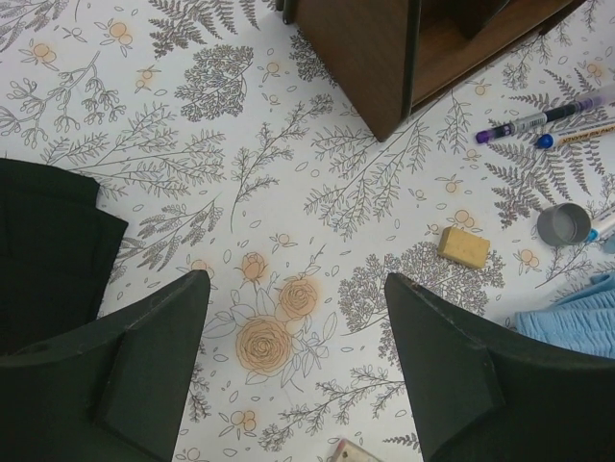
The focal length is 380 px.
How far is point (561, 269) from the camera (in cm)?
29.3
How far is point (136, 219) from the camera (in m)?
0.27
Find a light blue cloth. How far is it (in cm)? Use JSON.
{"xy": [579, 322], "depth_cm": 24.7}
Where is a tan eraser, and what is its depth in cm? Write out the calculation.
Position in the image: (462, 247)
Endpoints: (441, 239), (486, 256)
Size in the image = √((486 − 441)² + (256 − 239)²) = 48 px
Real size ≈ 3.4 cm
Depth = focal length × real size / size in the image = 380 × 3.4 / 48 = 26.9 cm
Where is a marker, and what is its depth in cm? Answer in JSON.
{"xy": [552, 140], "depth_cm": 29.5}
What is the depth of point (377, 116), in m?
0.28
